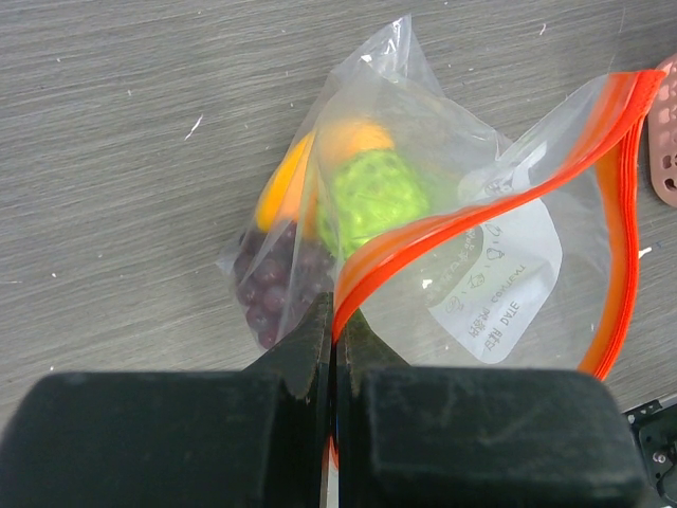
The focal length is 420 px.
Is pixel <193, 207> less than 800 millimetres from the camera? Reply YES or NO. YES
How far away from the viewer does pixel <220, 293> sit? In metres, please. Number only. 0.344
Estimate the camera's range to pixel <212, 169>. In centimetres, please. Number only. 34.2
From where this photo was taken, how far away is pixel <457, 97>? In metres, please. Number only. 0.382
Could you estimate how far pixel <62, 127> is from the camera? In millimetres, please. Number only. 320
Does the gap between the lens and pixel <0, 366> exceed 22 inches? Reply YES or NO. NO
